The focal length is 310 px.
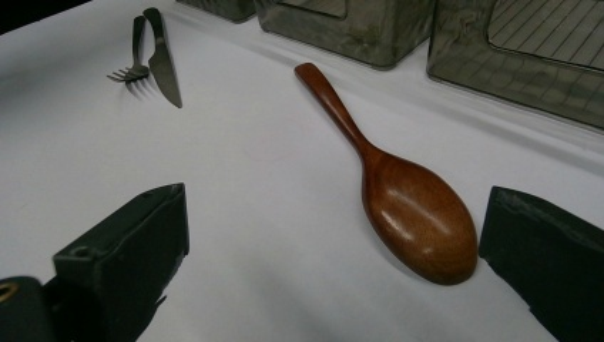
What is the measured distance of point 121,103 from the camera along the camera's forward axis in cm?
25.7

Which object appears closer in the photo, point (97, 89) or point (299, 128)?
point (299, 128)

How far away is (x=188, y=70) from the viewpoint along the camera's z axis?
273 millimetres

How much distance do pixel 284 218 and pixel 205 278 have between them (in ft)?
0.15

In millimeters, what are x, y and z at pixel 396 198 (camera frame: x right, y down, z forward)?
(42, 12, 138)

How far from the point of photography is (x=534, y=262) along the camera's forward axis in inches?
2.65

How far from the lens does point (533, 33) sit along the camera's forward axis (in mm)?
221

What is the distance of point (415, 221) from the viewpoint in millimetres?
130

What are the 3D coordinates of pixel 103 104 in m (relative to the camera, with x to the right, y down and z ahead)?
(-0.169, -0.056, 0.262)

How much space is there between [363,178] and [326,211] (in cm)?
2.5

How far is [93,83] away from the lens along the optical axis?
0.29 meters

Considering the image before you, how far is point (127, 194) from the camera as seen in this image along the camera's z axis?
0.613 feet

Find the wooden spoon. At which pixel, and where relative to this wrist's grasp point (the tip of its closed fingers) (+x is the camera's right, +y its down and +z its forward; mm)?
(419, 220), offset (41, 14, 17)

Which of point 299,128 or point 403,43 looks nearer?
point 299,128

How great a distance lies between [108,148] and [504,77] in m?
0.26

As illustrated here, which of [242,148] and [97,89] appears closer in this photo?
[242,148]

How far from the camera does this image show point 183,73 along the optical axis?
0.27m

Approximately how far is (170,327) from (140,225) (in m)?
0.09
